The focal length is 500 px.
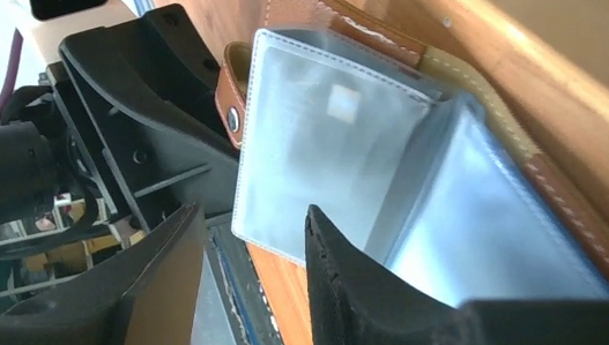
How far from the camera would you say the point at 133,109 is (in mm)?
198

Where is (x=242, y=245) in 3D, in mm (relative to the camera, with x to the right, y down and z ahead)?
(-48, 55, 383)

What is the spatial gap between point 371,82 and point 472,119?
0.089 feet

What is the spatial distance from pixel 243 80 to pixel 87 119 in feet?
0.32

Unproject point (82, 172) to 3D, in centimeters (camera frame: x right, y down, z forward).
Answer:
(-12.3, 0.0, 26.8)

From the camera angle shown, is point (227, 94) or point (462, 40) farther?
point (227, 94)

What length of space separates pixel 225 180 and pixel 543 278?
120 millimetres

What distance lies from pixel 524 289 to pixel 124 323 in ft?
0.30

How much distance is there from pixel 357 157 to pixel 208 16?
0.25 meters

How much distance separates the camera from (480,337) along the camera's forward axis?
0.108 ft

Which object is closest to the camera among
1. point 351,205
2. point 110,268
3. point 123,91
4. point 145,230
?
point 110,268

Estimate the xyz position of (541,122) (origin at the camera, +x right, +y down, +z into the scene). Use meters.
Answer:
(0.054, -0.012, 0.117)

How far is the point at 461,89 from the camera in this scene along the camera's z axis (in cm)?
13.1

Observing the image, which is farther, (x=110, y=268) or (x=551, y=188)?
(x=551, y=188)

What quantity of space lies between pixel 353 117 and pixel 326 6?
1.35 inches

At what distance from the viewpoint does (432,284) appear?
0.15 m

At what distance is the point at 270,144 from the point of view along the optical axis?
0.16 m

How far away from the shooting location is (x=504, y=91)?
125 mm

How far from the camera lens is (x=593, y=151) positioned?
0.351ft

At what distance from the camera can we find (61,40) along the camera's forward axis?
226 millimetres

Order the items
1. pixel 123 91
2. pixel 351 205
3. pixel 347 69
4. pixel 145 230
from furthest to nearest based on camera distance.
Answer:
1. pixel 145 230
2. pixel 123 91
3. pixel 351 205
4. pixel 347 69

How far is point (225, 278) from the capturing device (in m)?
0.44

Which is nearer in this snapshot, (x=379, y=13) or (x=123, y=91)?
(x=379, y=13)
